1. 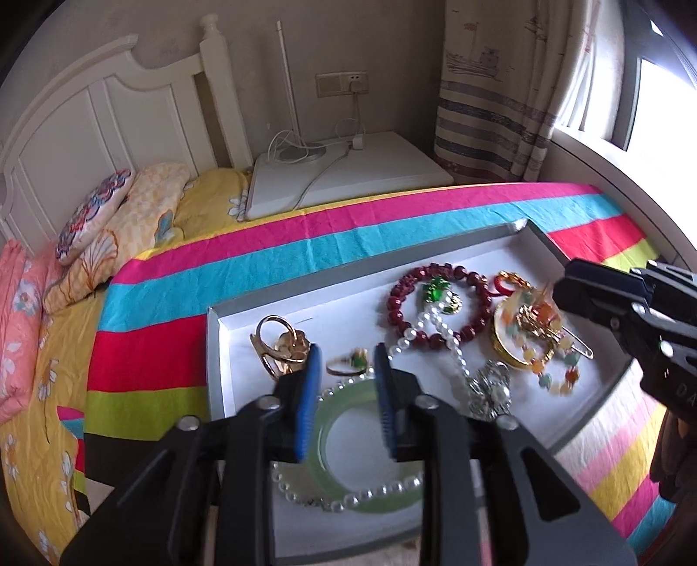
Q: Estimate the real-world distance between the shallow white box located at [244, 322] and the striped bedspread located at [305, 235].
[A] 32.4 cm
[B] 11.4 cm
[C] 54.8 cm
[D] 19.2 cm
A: [B]
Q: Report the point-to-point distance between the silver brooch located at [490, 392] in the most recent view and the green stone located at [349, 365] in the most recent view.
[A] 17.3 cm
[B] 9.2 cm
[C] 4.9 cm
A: [B]
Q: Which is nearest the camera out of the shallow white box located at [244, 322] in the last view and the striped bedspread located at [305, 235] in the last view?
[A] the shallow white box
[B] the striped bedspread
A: [A]
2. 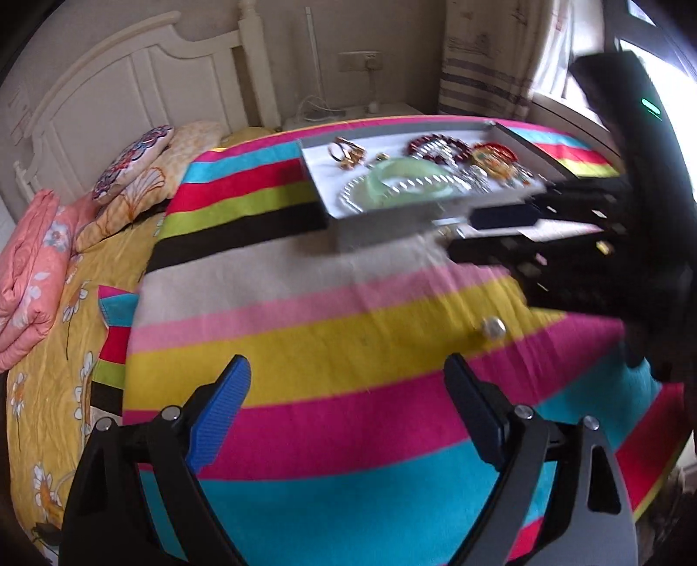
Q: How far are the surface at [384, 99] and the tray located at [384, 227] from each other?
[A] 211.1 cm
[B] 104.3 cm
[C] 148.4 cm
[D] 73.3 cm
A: [B]
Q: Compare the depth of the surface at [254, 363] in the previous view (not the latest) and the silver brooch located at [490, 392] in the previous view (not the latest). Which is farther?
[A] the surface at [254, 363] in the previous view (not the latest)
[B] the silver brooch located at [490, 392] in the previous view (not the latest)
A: [A]
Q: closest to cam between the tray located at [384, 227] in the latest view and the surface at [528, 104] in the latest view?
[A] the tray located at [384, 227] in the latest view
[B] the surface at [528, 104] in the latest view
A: [A]
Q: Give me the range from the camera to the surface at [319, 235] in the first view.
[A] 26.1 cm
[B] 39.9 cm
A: [A]
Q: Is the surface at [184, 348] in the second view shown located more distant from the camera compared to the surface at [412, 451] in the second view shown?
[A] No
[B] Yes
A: [B]
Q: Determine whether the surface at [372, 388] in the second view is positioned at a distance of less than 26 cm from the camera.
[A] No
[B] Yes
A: [B]
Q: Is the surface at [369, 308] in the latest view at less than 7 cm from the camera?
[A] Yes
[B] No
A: [B]
